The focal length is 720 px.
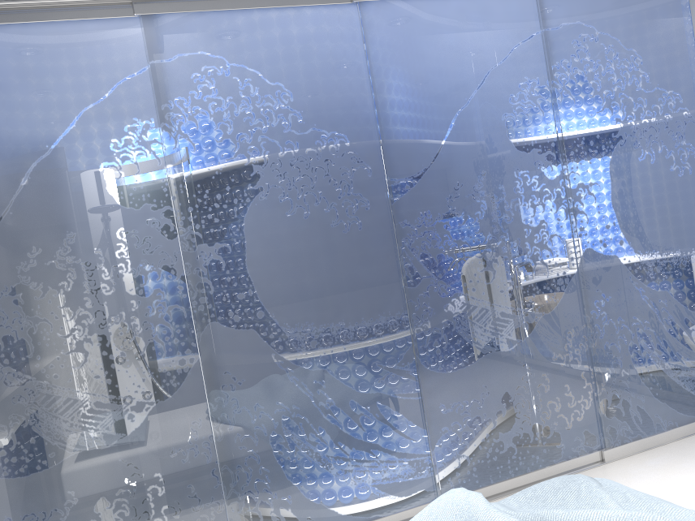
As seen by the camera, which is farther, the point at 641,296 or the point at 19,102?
the point at 641,296

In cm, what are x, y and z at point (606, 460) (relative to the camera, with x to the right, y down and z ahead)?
(147, 113, 406)

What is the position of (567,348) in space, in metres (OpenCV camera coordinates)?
(1.24, 0.49, 4.02)

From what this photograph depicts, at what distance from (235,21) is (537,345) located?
232 cm

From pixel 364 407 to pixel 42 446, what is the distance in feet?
4.91

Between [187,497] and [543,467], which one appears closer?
[187,497]

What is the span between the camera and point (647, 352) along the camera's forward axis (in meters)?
4.16

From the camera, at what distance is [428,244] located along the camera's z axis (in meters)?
3.75

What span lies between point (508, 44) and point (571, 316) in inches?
60.9

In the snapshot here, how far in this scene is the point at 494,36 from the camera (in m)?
3.88

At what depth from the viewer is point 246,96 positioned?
11.4 feet

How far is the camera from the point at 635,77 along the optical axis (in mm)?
4154

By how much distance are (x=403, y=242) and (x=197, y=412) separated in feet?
4.32

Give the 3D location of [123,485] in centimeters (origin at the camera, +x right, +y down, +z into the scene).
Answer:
(-102, 102, 330)

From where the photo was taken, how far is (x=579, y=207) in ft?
13.2

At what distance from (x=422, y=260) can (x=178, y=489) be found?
1.63m

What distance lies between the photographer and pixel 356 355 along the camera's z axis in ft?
11.9

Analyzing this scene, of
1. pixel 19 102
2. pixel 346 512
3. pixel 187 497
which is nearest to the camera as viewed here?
pixel 19 102

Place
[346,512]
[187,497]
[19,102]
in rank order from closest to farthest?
[19,102], [187,497], [346,512]

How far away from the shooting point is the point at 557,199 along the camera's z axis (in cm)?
400

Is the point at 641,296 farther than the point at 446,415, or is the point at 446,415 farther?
the point at 641,296

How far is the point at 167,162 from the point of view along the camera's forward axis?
335 centimetres

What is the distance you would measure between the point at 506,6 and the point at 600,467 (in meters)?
2.61
